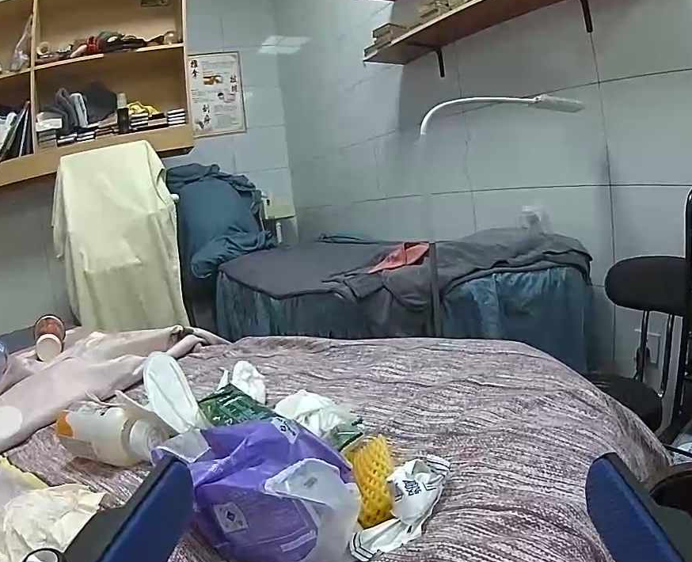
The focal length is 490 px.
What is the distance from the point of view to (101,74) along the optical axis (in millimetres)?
1920

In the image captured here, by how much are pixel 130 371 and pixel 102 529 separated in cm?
73.5

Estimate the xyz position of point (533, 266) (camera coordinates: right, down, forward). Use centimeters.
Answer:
(44.2, -4.0, 110.0)

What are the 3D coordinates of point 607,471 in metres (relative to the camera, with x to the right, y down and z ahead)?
(0.059, 0.043, 0.093)

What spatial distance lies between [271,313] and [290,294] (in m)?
0.209

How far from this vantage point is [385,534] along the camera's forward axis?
0.946ft

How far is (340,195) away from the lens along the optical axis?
8.827 ft

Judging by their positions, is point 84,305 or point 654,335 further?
point 84,305

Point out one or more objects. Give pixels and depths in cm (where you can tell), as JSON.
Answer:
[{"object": "black stool", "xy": [651, 288], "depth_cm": 94.5}, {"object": "purple bag", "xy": [263, 498], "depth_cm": 26.6}, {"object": "yellow foam net", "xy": [374, 478]}]

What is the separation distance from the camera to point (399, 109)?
204.4cm

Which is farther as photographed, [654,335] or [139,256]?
[139,256]

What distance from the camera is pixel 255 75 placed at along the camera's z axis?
10.189 feet

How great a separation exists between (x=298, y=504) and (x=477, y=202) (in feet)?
5.295

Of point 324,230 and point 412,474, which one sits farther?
point 324,230

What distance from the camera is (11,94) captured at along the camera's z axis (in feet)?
5.606

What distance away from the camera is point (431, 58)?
1790 mm

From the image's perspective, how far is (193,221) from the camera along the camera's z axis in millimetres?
2539

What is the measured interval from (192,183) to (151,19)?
1012mm
